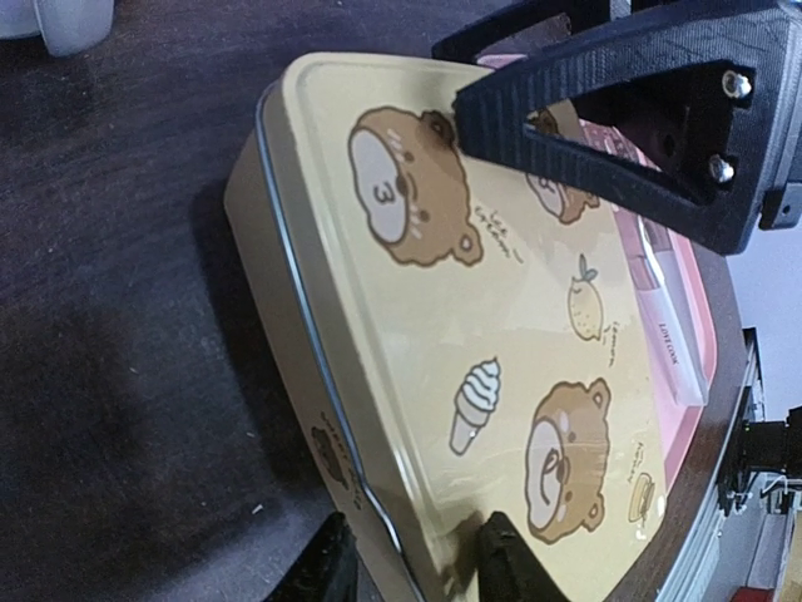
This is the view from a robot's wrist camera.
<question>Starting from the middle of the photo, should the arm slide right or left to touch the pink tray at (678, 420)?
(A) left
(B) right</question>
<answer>(B)</answer>
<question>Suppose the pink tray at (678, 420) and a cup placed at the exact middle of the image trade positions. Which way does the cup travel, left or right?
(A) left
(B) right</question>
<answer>(B)</answer>
